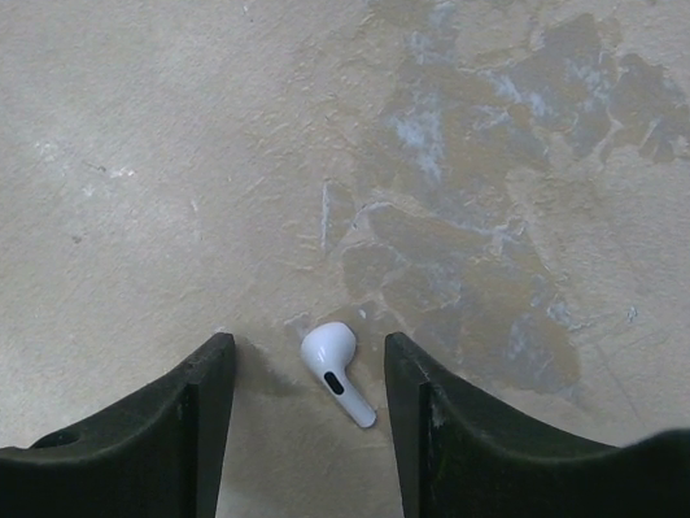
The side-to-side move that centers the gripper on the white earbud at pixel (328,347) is 6mm to the right.
